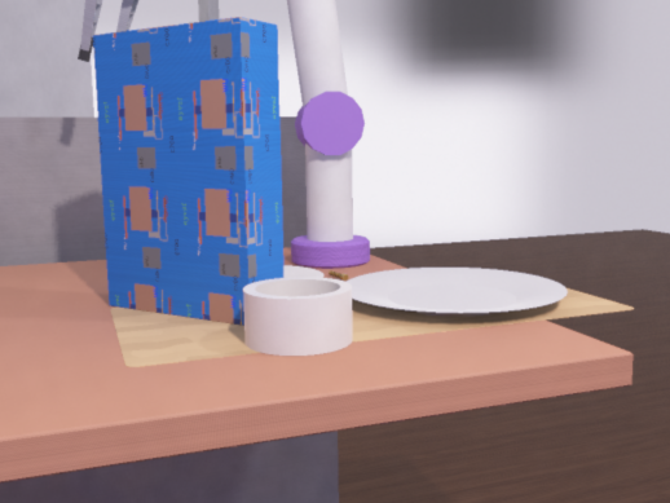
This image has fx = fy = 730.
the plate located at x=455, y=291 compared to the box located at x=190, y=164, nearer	the box
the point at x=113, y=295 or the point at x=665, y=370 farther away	the point at x=665, y=370
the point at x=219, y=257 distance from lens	71.1 centimeters
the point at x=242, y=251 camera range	69.5 centimeters
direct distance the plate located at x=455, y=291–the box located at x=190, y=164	32.8 centimeters
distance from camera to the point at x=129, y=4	101.2 centimeters
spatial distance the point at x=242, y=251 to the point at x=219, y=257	3.0 centimeters
